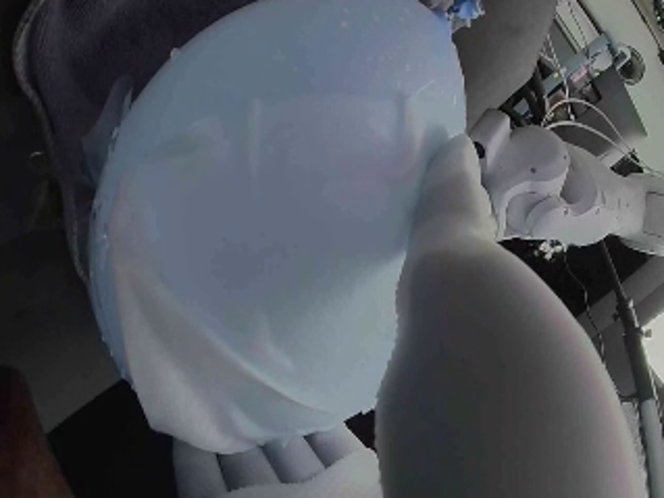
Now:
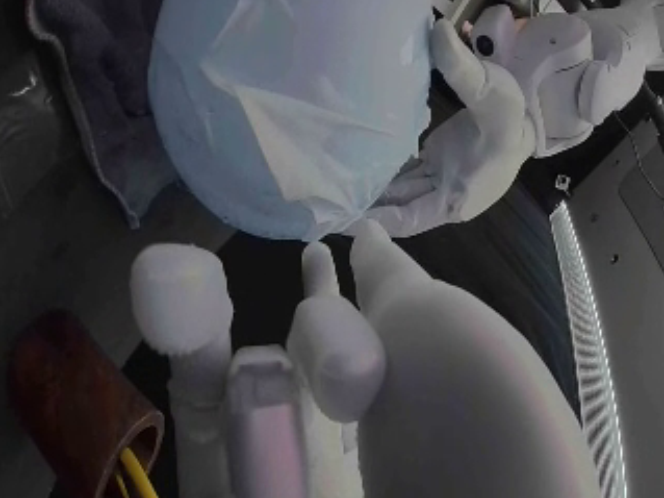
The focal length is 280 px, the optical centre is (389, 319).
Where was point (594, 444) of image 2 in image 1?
out of view
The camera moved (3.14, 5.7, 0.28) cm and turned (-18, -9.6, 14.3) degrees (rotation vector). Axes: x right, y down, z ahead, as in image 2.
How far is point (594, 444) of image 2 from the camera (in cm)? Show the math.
In image 1: out of view, so can't triangulate
Estimated depth ≈ 109.7 cm
